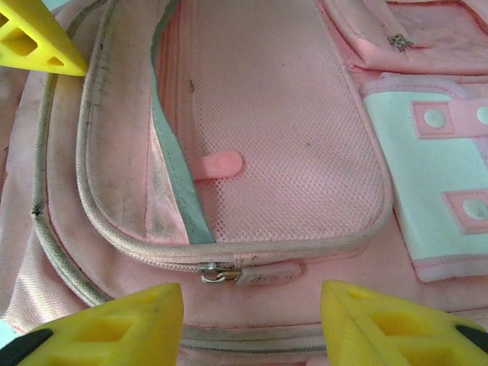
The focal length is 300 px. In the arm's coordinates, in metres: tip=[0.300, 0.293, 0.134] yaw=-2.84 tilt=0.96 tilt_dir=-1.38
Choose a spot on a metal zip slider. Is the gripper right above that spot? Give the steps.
Metal zip slider: pixel (212, 274)
Spot straight below the gripper: (238, 309)
Offset right in the image ≈ -0.012 m
Offset up in the image ≈ 0.013 m
Image right, in the arm's axes = (cos(yaw), sin(yaw)) = (cos(-2.84), sin(-2.84)) = (-0.955, -0.297)
Image up, in the arm's axes = (-sin(yaw), cos(yaw)) = (0.297, -0.955)
Move = offset right × image right + offset up × image up = -0.012 × (-0.955, -0.297) + 0.013 × (0.297, -0.955) = (0.015, -0.009) m
Goal = tip + move = (0.300, 0.293) + (0.015, -0.009) = (0.315, 0.284) m
Distance to move = √(0.015² + (-0.009)²) = 0.017 m
Lined up (within 0.02 m)? 0.017 < 0.02, so yes
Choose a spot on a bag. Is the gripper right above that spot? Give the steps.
Bag: pixel (210, 162)
Spot straight below the gripper: (238, 309)
Offset right in the image ≈ -0.014 m
Offset up in the image ≈ 0.063 m
Image right, in the arm's axes = (cos(yaw), sin(yaw)) = (cos(-2.84), sin(-2.84)) = (-0.955, -0.297)
Image up, in the arm's axes = (-sin(yaw), cos(yaw)) = (0.297, -0.955)
Move = offset right × image right + offset up × image up = -0.014 × (-0.955, -0.297) + 0.063 × (0.297, -0.955) = (0.032, -0.056) m
Goal = tip + move = (0.300, 0.293) + (0.032, -0.056) = (0.332, 0.237) m
Distance to move = √(0.032² + (-0.056)²) = 0.064 m
Lined up (within 0.02 m)? 0.064 ≥ 0.02, so no
